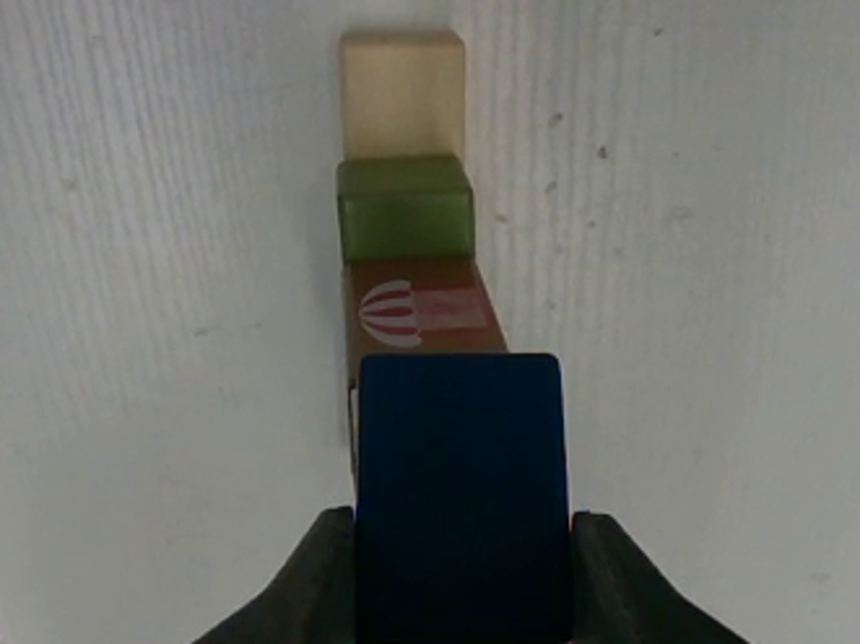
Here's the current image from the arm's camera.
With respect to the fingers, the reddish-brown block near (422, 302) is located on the left.
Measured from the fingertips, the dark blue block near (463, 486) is 0.015 meters away.
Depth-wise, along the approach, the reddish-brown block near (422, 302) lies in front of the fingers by 0.061 meters.
